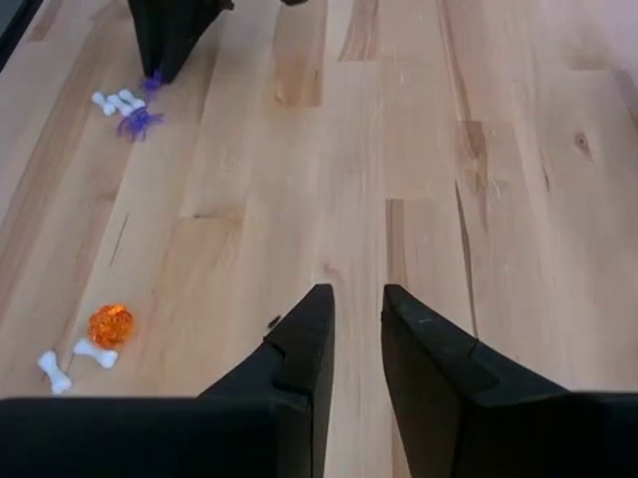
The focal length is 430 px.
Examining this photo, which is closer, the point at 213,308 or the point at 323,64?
the point at 213,308

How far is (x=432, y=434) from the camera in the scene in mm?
73

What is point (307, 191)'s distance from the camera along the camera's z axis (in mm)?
276

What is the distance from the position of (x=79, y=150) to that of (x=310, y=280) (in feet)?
0.655

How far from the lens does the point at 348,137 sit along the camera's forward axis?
295 mm

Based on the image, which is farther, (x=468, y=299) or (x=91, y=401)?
(x=468, y=299)

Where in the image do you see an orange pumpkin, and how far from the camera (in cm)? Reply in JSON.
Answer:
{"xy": [109, 325], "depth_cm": 23.6}

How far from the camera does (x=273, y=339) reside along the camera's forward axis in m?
0.075

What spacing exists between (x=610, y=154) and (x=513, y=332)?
0.462 ft

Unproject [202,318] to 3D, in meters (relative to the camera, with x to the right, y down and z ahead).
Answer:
(-0.064, 0.044, 0.241)

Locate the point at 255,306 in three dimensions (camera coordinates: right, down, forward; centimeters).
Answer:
(-3.5, 3.7, 24.1)

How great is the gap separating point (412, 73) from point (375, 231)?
139mm

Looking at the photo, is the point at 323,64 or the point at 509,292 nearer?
the point at 509,292

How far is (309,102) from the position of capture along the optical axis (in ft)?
1.034

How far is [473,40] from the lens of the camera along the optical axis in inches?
13.10

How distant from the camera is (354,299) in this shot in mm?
238

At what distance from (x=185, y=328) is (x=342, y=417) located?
97mm

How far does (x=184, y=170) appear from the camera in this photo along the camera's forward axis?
0.964 feet
